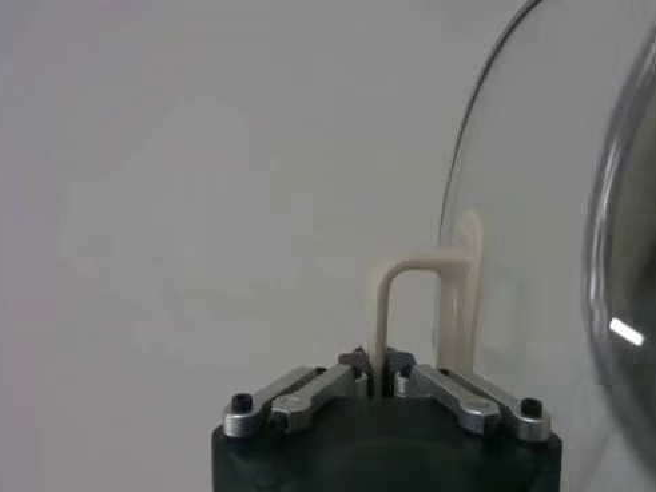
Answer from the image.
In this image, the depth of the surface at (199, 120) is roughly 54.1 centimetres.
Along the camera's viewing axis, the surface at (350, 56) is 50.1 centimetres out.
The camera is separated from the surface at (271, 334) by 57.4 centimetres.
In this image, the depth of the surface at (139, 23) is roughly 54.3 centimetres.
